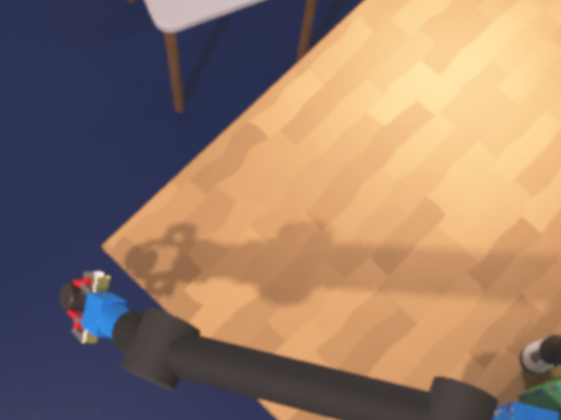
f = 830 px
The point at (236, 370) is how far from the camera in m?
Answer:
~0.87 m
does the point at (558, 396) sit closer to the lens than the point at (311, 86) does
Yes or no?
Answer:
yes
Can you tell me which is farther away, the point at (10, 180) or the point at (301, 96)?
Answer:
the point at (10, 180)
